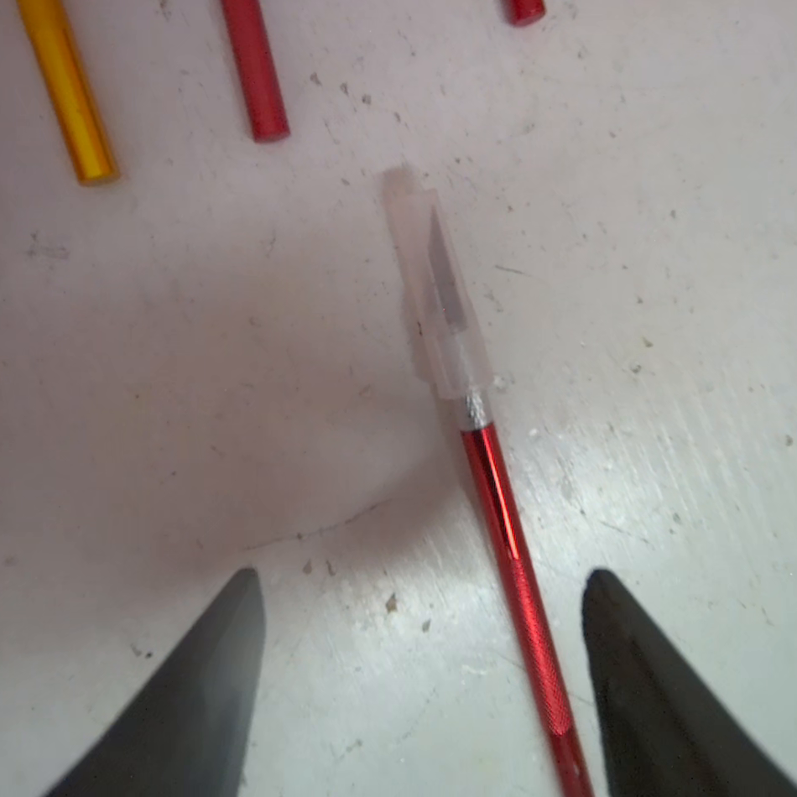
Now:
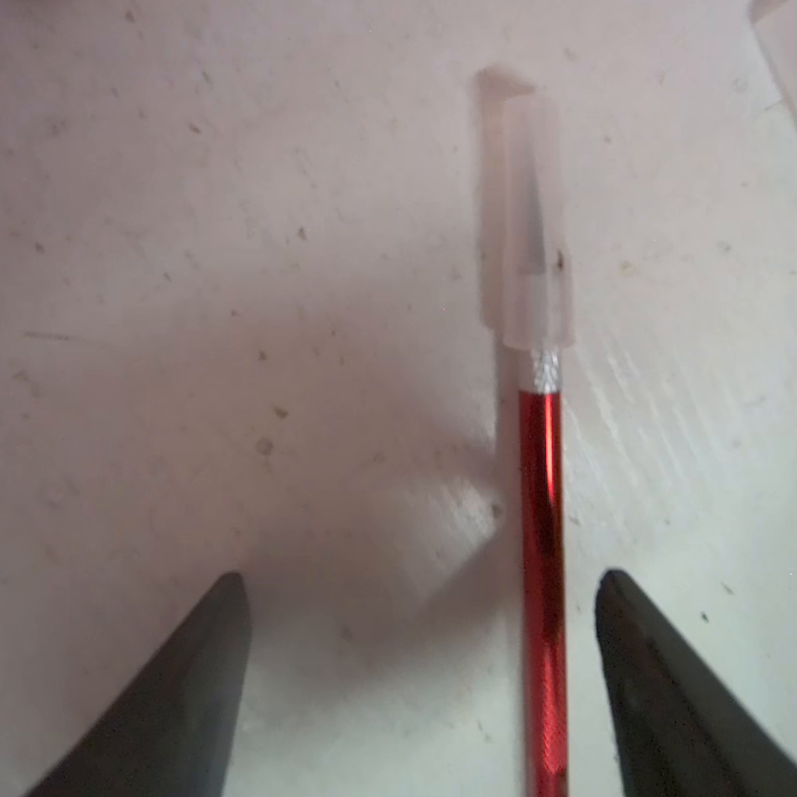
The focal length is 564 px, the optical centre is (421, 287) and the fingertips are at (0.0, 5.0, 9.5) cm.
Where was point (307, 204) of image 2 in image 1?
[677, 192]
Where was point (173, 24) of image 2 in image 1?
[605, 62]
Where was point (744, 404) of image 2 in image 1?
out of view
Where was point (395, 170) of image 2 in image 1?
[739, 173]
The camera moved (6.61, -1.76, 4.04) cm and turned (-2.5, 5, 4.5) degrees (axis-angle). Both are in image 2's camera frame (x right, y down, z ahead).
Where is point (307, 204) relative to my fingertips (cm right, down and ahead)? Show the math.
In image 1: (677, 192)
Lens distortion: small
With the camera's turn undone = (677, 192) rotated by (2.5, -5, -4.5) degrees = (613, 153)
Shift in x = 613 - 307 = 306 px
Pixels from centre = 613 - 421 = 192 px
Depth = (focal length * move right - pixels from centre * move ahead) / shift = (564 * 6.61 - 192 * 4.04) / 306 = (3728.04 - 775.68) / 306 = 2952.36 / 306 = 9.6 cm
Right of the camera = (x - centre x) * depth / focal length = (307 - 421) * 9.6 / 564 = -1.9 cm
Down from the camera = (y - centre y) * depth / focal length = (204 - 287) * 9.6 / 564 = -1.4 cm
Offset = (right, down, depth) - fingertips = (-1.9, -1.4, 9.6) - (0.0, 5.0, 9.5) = (-1.9, -6.4, 0.1) cm
If I closed now, would that point be between the fingertips? no
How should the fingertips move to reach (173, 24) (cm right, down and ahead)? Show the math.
In image 1: (605, 62)
Lens distortion: small
With the camera's turn undone = (605, 62) rotated by (2.5, -5, -4.5) degrees = (536, 27)
Shift in x = 536 - 173 = 363 px
Pixels from centre = 536 - 421 = 115 px
Depth = (focal length * move right - pixels from centre * move ahead) / shift = (564 * 6.61 - 115 * 4.04) / 363 = (3728.04 - 464.6) / 363 = 3263.44 / 363 = 9.0 cm
Right of the camera ≈ -4.0 cm
Down from the camera ≈ -3.9 cm
Offset = (right, down, depth) - fingertips = (-4.0, -3.9, 9.0) - (0.0, 5.0, 9.5) = (-4.0, -8.9, -0.5) cm
If I closed now, would that point be between the fingertips? no
